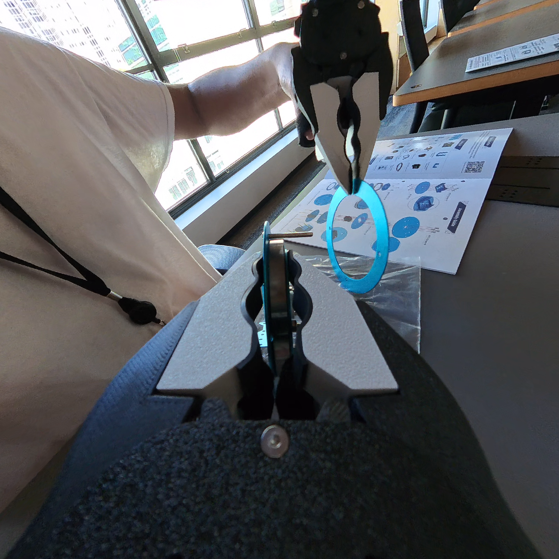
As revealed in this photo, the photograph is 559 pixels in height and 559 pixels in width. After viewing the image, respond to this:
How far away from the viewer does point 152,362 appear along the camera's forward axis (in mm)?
71

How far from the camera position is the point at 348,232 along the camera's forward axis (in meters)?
0.360

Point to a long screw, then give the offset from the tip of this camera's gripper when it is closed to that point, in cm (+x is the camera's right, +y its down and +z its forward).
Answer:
(290, 235), offset (0.8, -1.6, 1.2)

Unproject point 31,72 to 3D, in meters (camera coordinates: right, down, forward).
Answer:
(-0.268, -0.224, 0.254)

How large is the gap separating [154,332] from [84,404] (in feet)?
0.330

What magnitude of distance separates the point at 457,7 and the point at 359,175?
3184mm

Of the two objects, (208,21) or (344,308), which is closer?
(344,308)

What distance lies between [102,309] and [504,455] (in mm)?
389

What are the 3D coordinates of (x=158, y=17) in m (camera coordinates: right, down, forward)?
(-0.799, -1.737, 1.552)

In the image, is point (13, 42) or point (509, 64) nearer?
point (13, 42)

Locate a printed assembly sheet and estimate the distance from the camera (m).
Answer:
[423,217], 0.331 m

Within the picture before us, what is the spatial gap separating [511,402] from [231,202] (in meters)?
2.052

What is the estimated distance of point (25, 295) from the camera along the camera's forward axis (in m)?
0.230

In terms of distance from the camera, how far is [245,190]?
2092 millimetres

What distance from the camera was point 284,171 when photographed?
247.3cm

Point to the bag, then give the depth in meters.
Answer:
[393,290], 0.262 meters

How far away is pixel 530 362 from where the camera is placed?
0.178 meters

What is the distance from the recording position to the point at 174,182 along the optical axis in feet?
6.221

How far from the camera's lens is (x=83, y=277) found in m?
0.274

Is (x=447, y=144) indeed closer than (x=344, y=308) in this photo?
No

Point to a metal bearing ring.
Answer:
[275,290]
